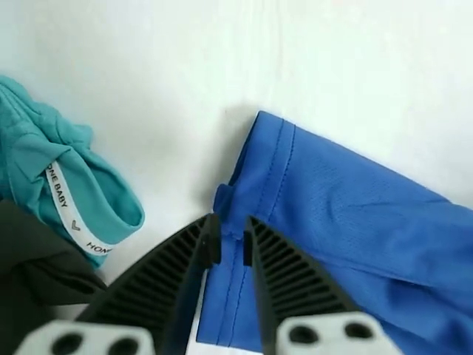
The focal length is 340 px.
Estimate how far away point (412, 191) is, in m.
0.152
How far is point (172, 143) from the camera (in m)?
0.169
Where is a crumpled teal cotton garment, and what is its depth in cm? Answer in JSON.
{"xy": [69, 182], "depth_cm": 15.8}
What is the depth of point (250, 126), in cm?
16.5
